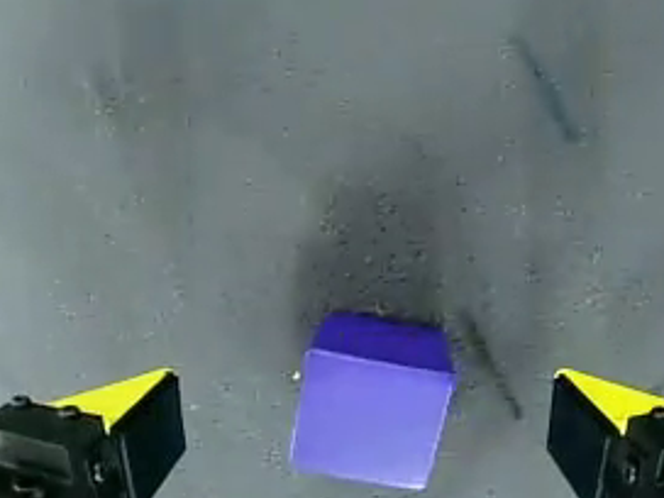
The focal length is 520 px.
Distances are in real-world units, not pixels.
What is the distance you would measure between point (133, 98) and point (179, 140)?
0.064 ft

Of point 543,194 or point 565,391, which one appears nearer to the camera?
point 565,391

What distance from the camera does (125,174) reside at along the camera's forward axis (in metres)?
0.135

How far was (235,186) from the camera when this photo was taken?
13.0 centimetres

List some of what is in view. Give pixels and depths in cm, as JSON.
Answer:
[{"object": "purple cube", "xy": [372, 399], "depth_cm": 10.0}]

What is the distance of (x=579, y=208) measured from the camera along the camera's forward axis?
118 mm

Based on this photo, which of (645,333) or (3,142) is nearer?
(645,333)

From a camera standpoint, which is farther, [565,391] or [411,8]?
[411,8]

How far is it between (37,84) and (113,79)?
0.031 meters

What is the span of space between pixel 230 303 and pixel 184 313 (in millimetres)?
14

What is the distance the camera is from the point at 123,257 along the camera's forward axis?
13.8 centimetres

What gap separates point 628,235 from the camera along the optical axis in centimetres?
11.7

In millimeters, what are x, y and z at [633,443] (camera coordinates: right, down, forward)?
(46, 32, 67)

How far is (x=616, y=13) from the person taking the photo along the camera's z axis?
0.360 ft

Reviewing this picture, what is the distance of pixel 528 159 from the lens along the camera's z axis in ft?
0.389

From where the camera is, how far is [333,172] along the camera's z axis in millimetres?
126

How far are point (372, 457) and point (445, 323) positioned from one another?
0.041 m

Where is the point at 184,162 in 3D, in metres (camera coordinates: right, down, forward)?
(-0.039, -0.022, 0.132)
